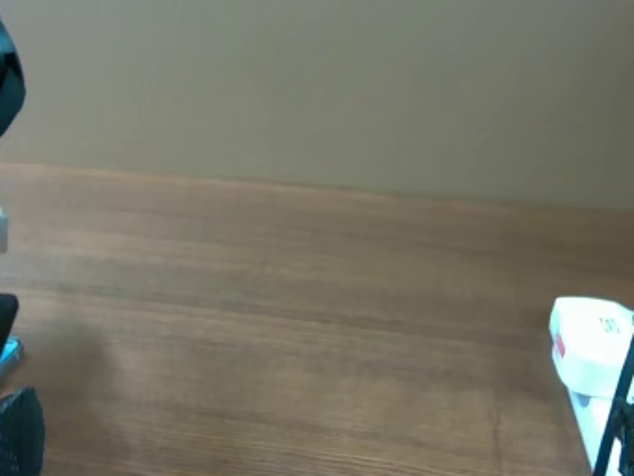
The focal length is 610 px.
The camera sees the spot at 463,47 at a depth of 0.56 m.
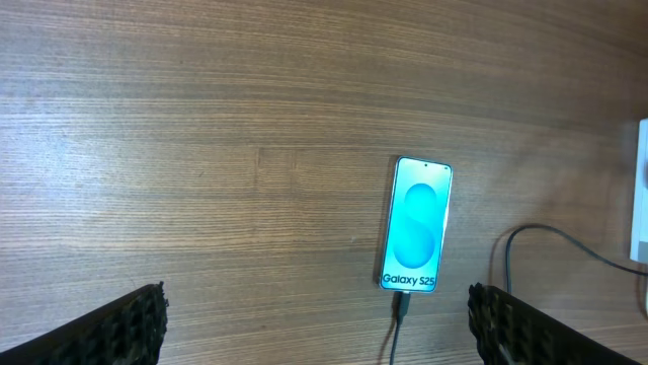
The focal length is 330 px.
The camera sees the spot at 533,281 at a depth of 0.42 m.
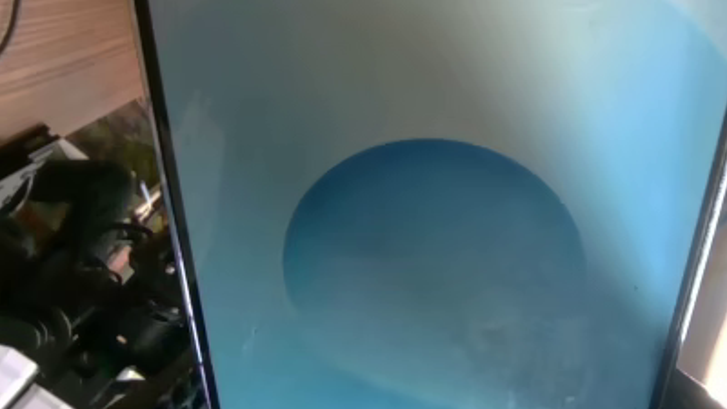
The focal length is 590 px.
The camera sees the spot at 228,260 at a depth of 0.08 m.
